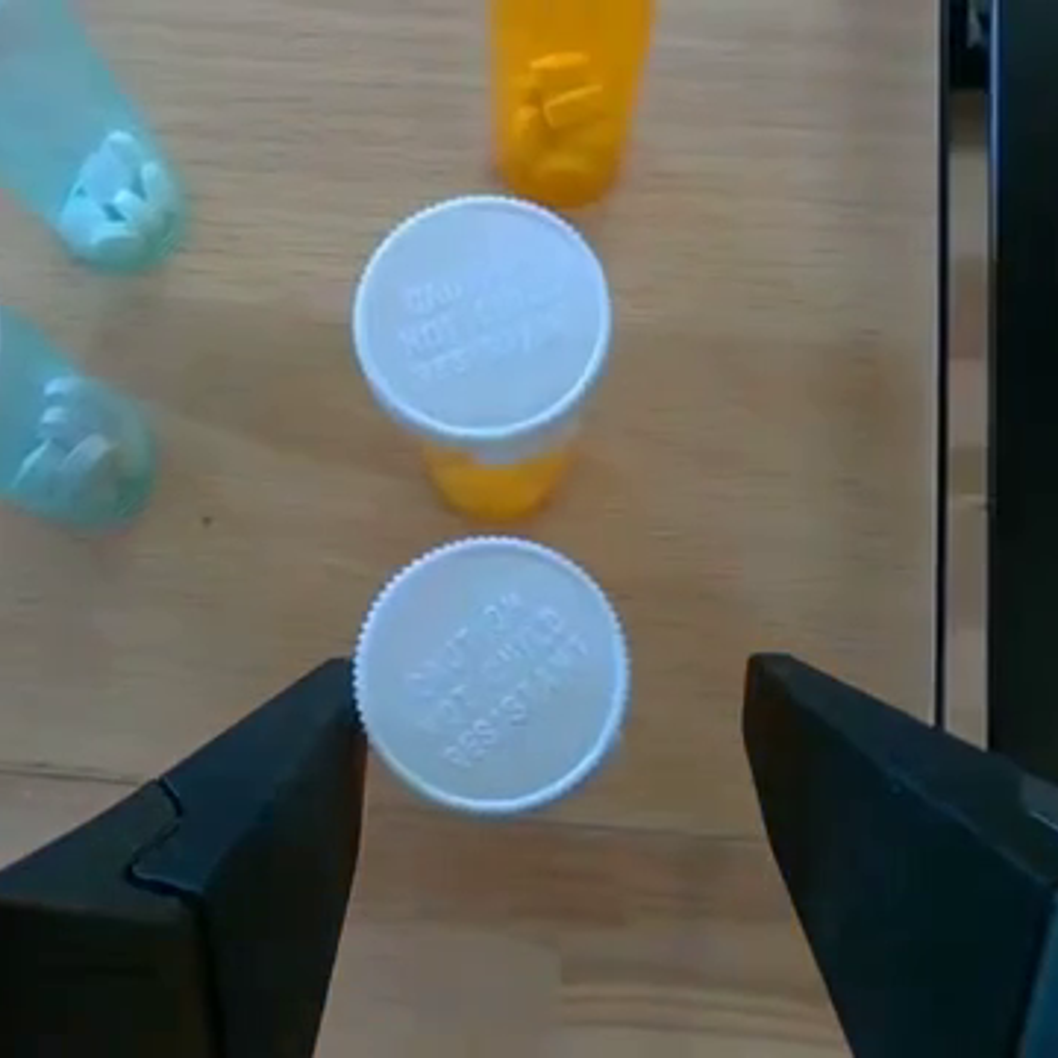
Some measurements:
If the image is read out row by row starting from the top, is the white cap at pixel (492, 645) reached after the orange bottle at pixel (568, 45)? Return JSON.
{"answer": "yes"}
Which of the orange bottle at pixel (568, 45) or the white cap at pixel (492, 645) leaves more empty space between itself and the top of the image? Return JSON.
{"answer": "the white cap"}
